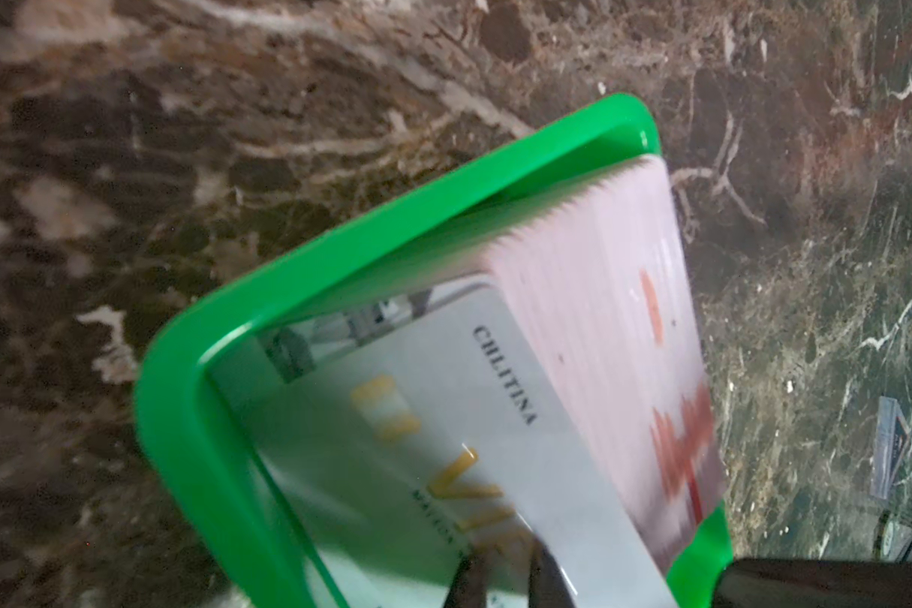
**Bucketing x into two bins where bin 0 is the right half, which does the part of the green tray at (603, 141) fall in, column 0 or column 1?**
column 0

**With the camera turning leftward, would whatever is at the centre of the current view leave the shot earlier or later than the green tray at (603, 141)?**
later

